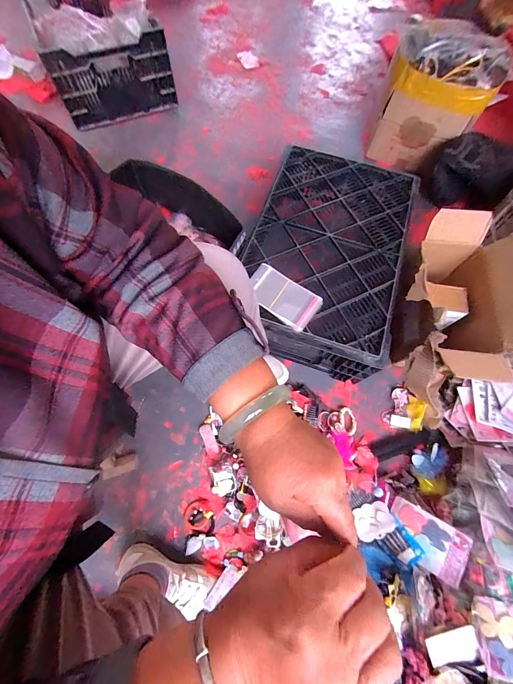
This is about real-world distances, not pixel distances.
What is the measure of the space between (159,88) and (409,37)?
894 mm

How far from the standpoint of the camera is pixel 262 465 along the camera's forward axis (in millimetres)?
219

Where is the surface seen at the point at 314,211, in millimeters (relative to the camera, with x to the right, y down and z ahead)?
(154, -347, 769)

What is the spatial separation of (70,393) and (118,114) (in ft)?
4.325

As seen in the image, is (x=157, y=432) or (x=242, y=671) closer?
(x=242, y=671)

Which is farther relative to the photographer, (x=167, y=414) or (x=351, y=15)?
(x=351, y=15)

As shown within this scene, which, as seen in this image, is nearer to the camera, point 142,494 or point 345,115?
point 142,494

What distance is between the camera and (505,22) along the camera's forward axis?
1.054 m

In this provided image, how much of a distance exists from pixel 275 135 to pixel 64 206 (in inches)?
47.89

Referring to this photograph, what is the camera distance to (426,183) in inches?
37.55

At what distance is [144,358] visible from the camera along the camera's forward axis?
14.99 inches

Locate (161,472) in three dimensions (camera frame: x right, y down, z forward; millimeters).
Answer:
(-229, 315, 698)

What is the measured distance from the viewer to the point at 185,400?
2.472ft

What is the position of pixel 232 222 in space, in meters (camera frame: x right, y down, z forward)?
(-0.062, -0.314, 0.763)

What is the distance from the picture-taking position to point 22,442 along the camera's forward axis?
7.42 inches

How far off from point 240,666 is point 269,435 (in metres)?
0.130

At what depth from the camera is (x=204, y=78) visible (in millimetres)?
1346

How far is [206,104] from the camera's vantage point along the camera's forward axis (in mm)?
1262

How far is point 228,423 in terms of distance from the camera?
0.785ft

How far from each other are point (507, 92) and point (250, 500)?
62.71 inches

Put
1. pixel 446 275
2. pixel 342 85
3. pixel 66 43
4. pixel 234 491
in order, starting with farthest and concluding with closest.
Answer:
pixel 342 85 > pixel 66 43 > pixel 446 275 > pixel 234 491

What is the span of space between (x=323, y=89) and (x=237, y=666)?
171.9 centimetres

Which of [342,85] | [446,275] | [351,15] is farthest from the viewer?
[351,15]
